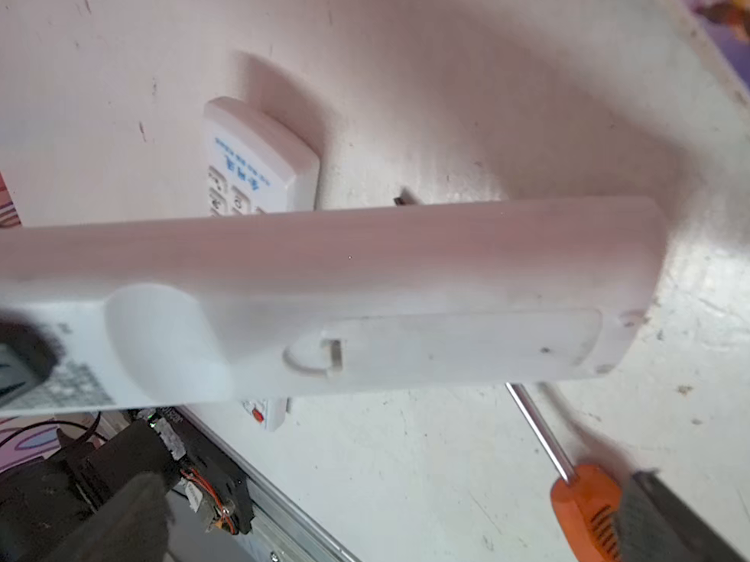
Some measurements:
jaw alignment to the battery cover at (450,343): 0.013 m to the right and 0.016 m up.
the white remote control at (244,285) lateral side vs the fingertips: Left.
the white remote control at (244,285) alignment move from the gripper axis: 0.027 m to the left and 0.032 m up.
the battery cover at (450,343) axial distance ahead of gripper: 0.023 m.
